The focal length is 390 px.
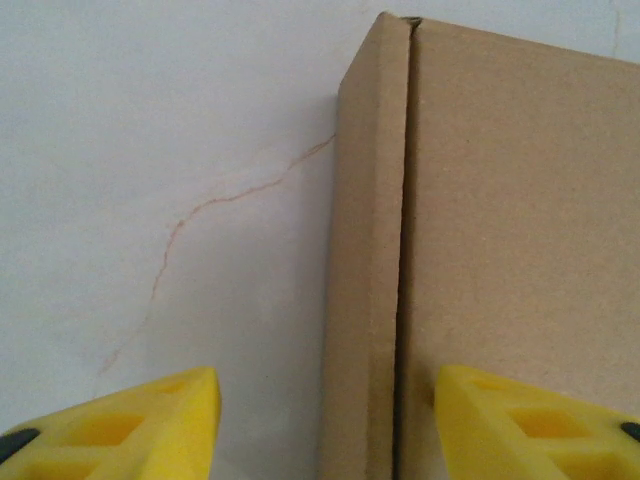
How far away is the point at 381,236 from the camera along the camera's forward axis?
0.099 metres

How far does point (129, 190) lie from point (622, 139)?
0.156 meters

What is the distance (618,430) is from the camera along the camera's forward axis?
0.062 meters

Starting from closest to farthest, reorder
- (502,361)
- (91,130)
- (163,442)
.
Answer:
(163,442)
(502,361)
(91,130)

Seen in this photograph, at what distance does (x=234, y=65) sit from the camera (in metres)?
0.140

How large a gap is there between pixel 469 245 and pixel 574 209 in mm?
36

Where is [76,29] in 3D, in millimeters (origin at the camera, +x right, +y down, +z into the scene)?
(-81, -69, 129)

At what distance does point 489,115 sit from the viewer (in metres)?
0.107

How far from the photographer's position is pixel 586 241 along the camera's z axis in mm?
112

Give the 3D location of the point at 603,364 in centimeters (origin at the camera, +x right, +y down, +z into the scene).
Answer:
(8.1, 3.6, 11.1)

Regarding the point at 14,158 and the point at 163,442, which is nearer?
the point at 163,442

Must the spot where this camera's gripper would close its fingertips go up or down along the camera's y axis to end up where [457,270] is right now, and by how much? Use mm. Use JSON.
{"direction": "up", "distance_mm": 27}

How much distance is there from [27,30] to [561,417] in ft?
0.583

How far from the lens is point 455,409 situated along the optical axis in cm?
8.0

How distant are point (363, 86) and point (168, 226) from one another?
7.8 cm

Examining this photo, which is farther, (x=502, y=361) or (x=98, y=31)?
(x=98, y=31)

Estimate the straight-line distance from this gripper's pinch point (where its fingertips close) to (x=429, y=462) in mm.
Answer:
33

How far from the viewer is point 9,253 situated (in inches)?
4.80

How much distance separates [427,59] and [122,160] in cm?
10.0

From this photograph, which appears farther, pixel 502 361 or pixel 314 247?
pixel 314 247

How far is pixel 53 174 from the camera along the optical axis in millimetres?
126

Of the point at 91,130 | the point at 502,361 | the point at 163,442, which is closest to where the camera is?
the point at 163,442

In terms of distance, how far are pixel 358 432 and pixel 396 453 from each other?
11 millimetres

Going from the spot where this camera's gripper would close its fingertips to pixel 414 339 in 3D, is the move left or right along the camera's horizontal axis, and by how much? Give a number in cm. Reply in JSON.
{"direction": "right", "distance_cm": 2.2}

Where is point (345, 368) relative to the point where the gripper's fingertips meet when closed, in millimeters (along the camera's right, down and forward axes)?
(6, 3, 22)

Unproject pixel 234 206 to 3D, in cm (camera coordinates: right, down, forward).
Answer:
(-3.0, -1.2, 13.9)

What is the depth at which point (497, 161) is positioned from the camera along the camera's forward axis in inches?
4.20
